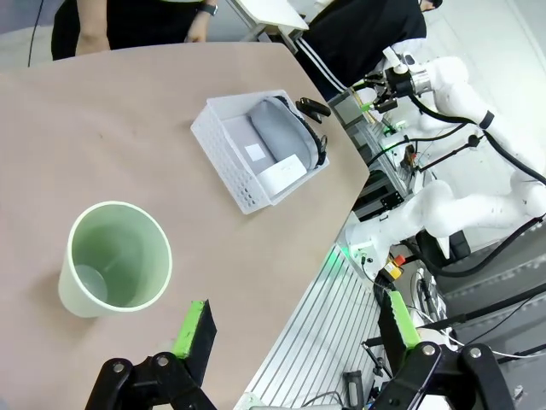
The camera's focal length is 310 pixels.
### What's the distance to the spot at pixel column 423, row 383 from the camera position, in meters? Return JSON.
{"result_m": 0.076}

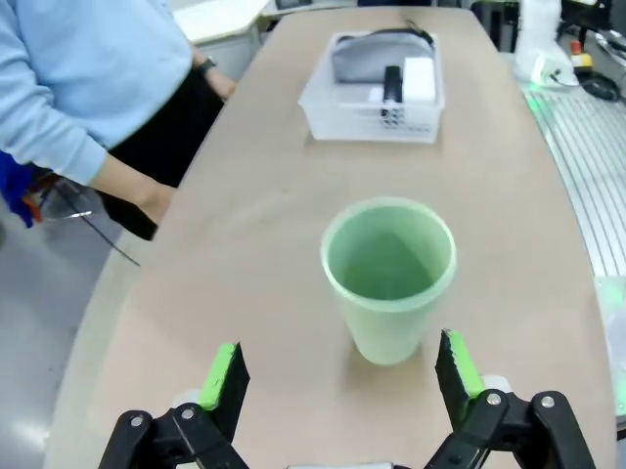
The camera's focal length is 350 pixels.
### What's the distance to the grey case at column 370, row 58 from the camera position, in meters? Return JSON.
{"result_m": 0.597}

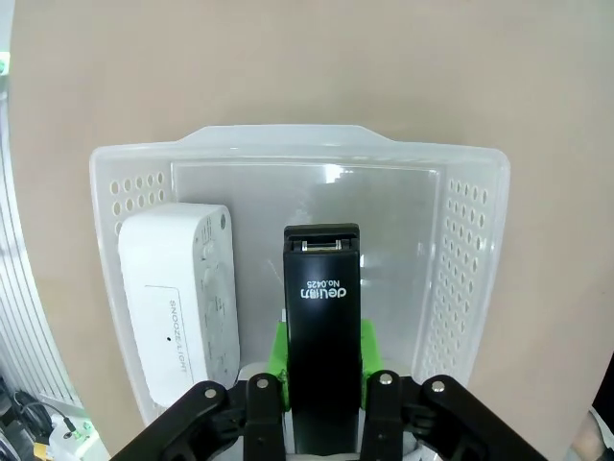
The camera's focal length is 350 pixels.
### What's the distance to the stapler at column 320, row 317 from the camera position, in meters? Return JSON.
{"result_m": 0.123}

